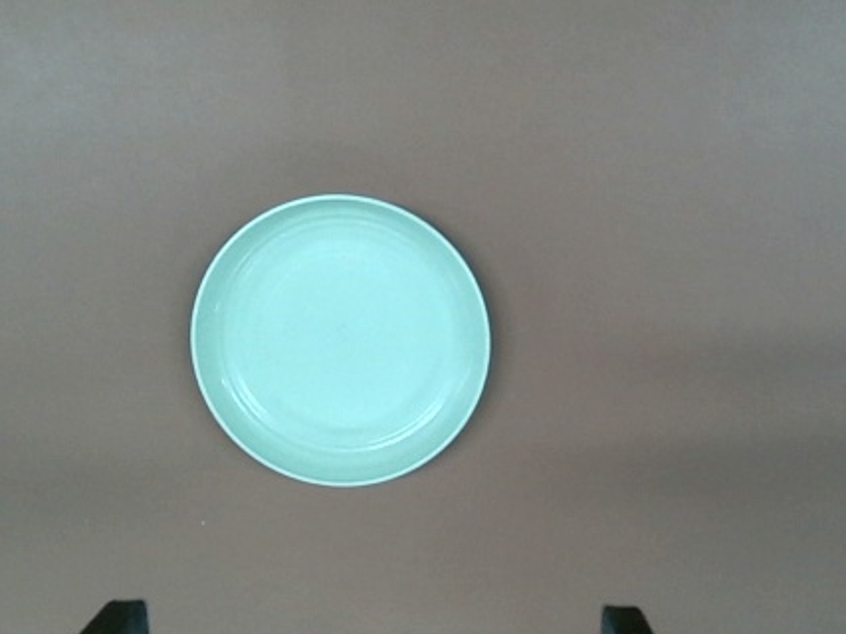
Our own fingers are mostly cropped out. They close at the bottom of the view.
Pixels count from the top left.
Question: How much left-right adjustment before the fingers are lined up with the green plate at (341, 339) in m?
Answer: 0.048m left.

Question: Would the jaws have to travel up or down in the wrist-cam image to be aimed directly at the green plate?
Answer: Up.

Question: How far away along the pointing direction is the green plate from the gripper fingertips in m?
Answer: About 0.368m.

